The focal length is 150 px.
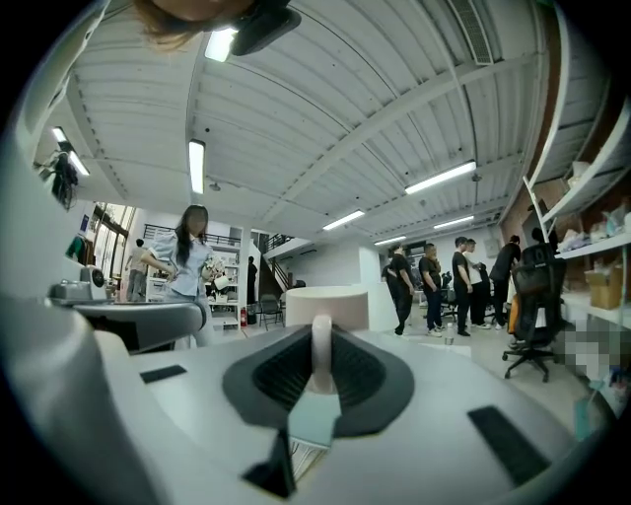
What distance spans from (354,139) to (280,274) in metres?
6.087

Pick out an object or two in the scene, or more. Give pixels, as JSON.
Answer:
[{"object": "cup", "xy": [324, 302]}]

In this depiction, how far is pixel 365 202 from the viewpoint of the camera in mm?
3619

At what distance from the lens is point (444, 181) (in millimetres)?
2448

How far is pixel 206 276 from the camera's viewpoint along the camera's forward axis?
1061 mm

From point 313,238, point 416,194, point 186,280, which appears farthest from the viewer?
point 313,238

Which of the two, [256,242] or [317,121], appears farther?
[256,242]

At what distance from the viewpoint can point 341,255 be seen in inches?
239.92

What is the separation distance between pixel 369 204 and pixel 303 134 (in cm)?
249.3

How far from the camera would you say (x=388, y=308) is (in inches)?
20.15

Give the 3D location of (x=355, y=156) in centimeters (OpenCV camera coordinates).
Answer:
(61.5, -157.2, 220.5)

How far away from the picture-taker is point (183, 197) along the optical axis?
2798 mm

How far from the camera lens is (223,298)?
2980 millimetres

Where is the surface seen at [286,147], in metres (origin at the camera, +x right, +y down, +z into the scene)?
(-0.495, -1.597, 2.012)

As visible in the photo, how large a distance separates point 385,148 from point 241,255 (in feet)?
13.385

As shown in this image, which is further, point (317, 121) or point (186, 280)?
point (317, 121)

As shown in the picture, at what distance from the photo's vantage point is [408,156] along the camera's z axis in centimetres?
206.1

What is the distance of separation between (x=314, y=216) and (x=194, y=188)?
306.8cm
